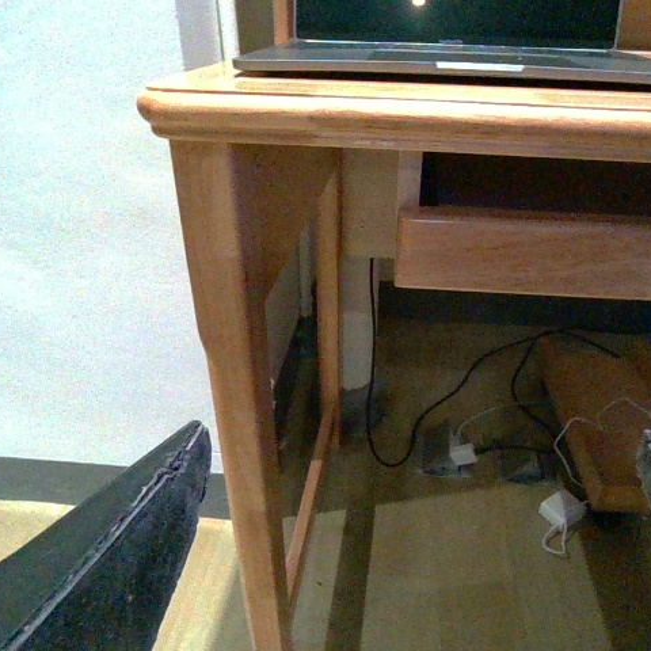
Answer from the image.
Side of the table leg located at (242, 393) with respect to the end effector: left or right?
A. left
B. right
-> A.
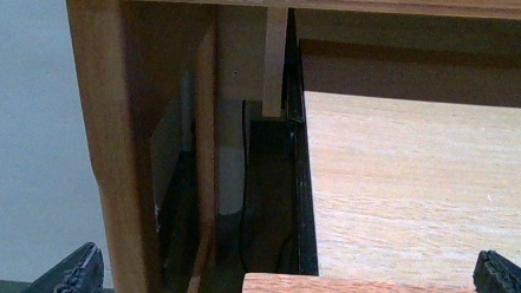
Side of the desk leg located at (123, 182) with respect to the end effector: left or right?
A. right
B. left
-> B.
